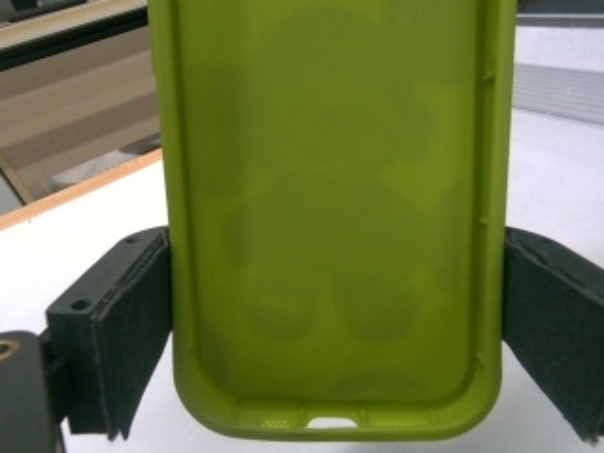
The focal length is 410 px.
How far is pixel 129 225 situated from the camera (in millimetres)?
318

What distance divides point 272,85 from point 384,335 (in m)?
0.06

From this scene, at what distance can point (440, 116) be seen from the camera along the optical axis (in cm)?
9.2

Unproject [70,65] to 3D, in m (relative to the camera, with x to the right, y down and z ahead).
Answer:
(-0.692, -0.482, 1.192)

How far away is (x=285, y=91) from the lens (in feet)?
0.31

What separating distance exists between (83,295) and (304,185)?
5.2 centimetres

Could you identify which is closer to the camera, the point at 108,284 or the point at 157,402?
the point at 108,284

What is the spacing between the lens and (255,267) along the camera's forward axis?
94 millimetres

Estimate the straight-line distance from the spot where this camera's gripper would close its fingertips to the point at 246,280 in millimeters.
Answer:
28

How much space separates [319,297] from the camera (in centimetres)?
9.4

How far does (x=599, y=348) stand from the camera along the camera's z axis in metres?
0.06

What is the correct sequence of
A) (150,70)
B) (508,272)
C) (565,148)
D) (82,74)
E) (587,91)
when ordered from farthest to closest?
1. (150,70)
2. (82,74)
3. (587,91)
4. (565,148)
5. (508,272)

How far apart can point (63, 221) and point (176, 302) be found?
0.32 meters

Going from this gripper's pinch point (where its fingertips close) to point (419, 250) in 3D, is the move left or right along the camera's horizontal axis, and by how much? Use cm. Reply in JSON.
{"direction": "right", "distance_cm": 2.1}

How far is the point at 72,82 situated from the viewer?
3.982 ft

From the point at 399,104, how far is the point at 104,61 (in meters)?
1.39

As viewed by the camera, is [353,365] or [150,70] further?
[150,70]

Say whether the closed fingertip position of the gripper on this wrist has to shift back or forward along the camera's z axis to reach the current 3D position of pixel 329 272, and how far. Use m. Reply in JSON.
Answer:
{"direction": "back", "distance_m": 0.020}

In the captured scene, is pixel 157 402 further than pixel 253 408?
Yes

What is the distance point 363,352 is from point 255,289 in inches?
1.11

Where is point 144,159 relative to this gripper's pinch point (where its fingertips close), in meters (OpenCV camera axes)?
(-0.193, -0.087, 0.364)

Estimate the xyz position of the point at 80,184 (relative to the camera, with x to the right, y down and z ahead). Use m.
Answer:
(-0.255, -0.049, 0.460)

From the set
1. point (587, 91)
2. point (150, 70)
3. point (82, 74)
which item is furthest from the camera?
point (150, 70)

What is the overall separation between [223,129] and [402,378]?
0.231 ft

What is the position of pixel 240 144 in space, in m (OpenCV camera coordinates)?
(-0.015, -0.019, 0.096)

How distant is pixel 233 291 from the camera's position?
93 mm

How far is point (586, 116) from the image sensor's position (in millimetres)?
309
